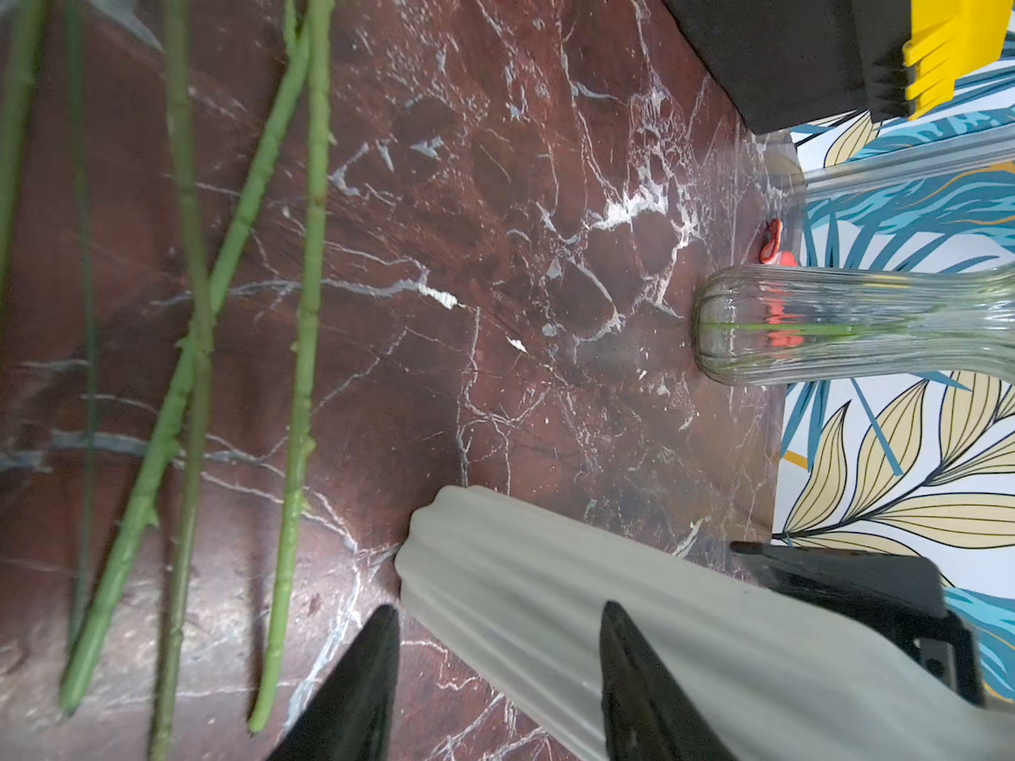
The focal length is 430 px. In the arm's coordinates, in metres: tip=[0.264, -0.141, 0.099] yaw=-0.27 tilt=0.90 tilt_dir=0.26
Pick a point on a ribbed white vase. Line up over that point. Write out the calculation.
Ribbed white vase: at (797, 683)
Spot straight below the gripper: (323, 519)
Gap right in the image ≈ 0.036 m
Gap up in the image ≈ -0.009 m
Image right, in the arm's axes = (cos(yaw), sin(yaw)) = (cos(-0.27), sin(-0.27)) = (0.964, -0.267)
Image up, in the arm's axes = (-sin(yaw), cos(yaw)) = (0.267, 0.964)
Move = gap right × image right + gap up × image up = 0.036 × (0.964, -0.267) + (-0.009) × (0.267, 0.964) = (0.032, -0.018) m
Target = tip + move = (0.264, -0.141) + (0.032, -0.018) = (0.296, -0.159) m
Distance to move = √(0.032² + (-0.018)²) = 0.037 m
Lined up before the move (within 0.02 m)? 0.037 ≥ 0.02, so no
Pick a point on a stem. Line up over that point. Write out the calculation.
Stem: at (26, 38)
Spot straight below the gripper: (323, 519)
Gap right in the image ≈ -0.065 m
Gap up in the image ≈ 0.122 m
Image right, in the arm's axes = (cos(yaw), sin(yaw)) = (cos(-0.27), sin(-0.27)) = (0.964, -0.267)
Image up, in the arm's axes = (-sin(yaw), cos(yaw)) = (0.267, 0.964)
Move = gap right × image right + gap up × image up = -0.065 × (0.964, -0.267) + 0.122 × (0.267, 0.964) = (-0.030, 0.135) m
Target = tip + move = (0.264, -0.141) + (-0.030, 0.135) = (0.234, -0.006) m
Distance to move = √((-0.030)² + 0.135²) = 0.138 m
Lined up before the move (within 0.02 m)? 0.138 ≥ 0.02, so no
